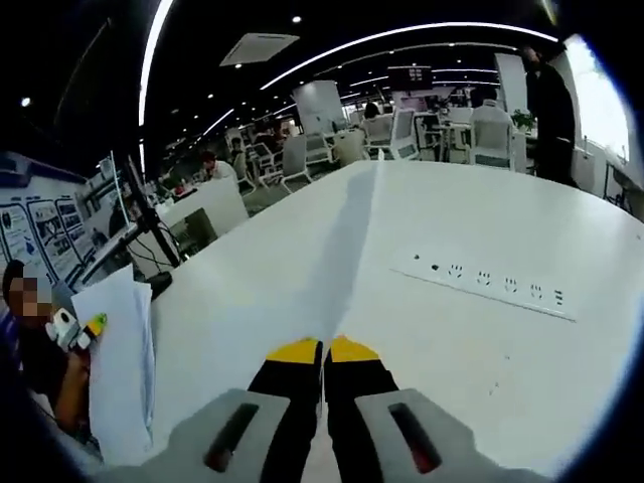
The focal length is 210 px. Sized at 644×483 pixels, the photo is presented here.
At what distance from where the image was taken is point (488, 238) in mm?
264

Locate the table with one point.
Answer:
(524,201)

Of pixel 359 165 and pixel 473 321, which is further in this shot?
pixel 359 165

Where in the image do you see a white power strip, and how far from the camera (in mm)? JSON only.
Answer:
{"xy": [493, 283], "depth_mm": 197}

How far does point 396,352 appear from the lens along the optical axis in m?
0.176

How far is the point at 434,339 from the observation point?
173mm

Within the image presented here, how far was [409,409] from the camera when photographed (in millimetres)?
47

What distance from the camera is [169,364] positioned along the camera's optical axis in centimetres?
20.4

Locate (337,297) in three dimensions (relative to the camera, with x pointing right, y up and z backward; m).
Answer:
(0.019, -0.067, -0.260)

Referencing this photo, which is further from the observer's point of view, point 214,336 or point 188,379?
point 214,336

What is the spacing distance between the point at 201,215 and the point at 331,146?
2.307m

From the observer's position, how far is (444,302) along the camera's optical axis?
0.675 feet

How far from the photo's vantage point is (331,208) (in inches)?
19.73

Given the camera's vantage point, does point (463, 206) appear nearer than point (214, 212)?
Yes

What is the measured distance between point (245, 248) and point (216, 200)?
1.626 m

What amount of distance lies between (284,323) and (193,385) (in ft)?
0.481

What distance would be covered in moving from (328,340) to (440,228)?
260 mm

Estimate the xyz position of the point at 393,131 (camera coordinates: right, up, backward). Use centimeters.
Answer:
(63.4, 100.1, -161.4)

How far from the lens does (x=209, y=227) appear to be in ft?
5.846
